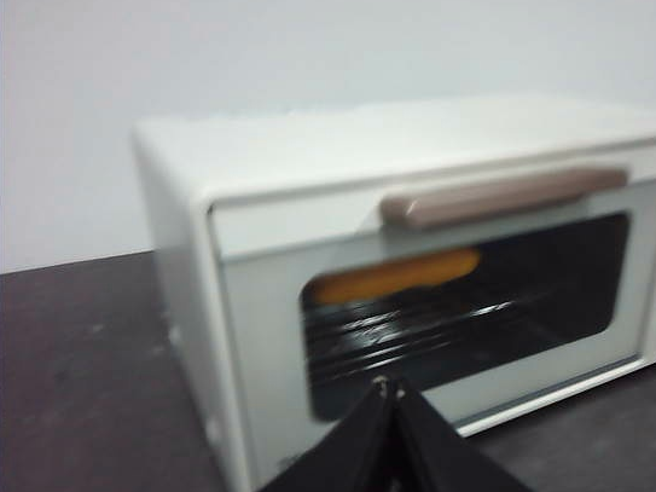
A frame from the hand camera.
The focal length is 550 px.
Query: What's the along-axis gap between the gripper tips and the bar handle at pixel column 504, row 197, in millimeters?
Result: Looks like 144 millimeters.
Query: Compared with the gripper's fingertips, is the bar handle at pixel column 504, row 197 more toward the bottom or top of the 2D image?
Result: The bar handle at pixel column 504, row 197 is nearer the top of the 2D image than the gripper's fingertips.
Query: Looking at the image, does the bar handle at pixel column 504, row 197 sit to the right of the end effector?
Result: yes
